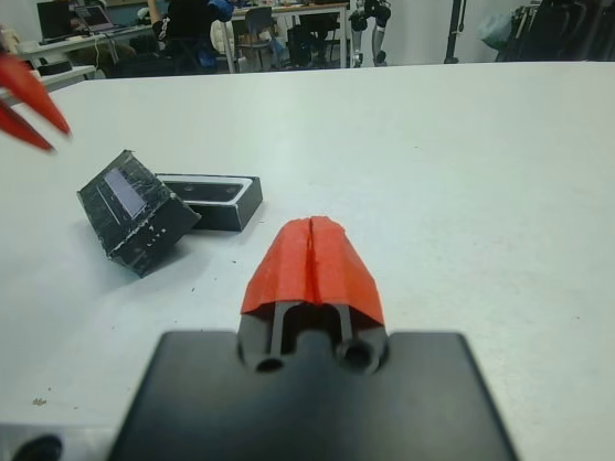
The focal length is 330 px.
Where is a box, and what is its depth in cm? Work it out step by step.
Location: (138, 218)
Edges: (102, 243), (162, 183)
Size in pixels = sqrt((162 - 102)^2 + (243 - 183)^2) = 85 px
Actual size ≈ 5.3 cm
Distance = focal length * actual size / size in pixels = 330 * 5.3 / 85 = 20.6 cm
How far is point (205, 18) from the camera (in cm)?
248.5
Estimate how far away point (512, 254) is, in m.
0.199
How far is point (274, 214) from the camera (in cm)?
25.5
